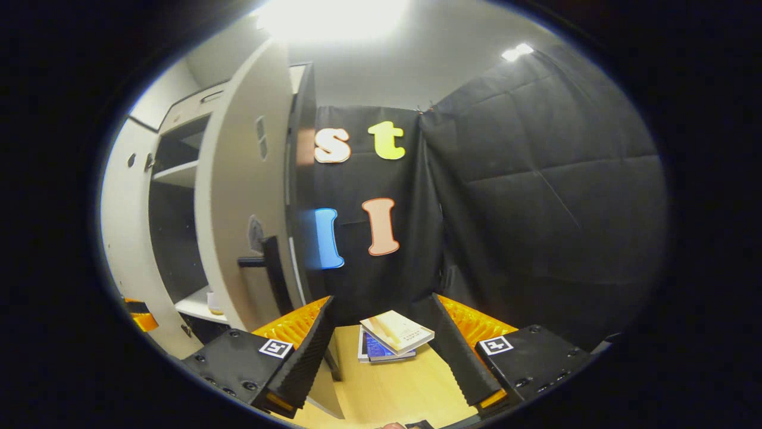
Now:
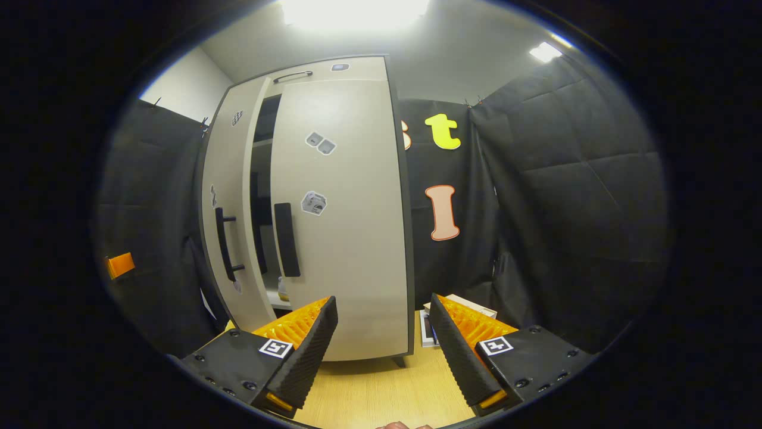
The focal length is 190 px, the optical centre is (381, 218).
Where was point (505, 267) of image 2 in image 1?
[452, 281]
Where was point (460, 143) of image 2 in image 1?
[404, 152]
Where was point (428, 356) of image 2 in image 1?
[362, 373]
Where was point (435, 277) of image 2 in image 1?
[373, 293]
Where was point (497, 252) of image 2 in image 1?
[442, 266]
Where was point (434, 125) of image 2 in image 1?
[378, 133]
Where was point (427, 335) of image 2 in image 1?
[363, 351]
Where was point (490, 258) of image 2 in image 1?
[435, 272]
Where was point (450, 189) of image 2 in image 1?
[389, 202]
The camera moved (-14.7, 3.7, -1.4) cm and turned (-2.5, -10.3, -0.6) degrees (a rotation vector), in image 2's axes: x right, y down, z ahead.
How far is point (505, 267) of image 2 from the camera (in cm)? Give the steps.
In image 1: (452, 281)
Lens distortion: too large to triangulate
Depth ≈ 80.3 cm
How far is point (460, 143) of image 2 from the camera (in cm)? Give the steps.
In image 1: (404, 152)
Lens distortion: too large to triangulate
Depth ≈ 95.3 cm
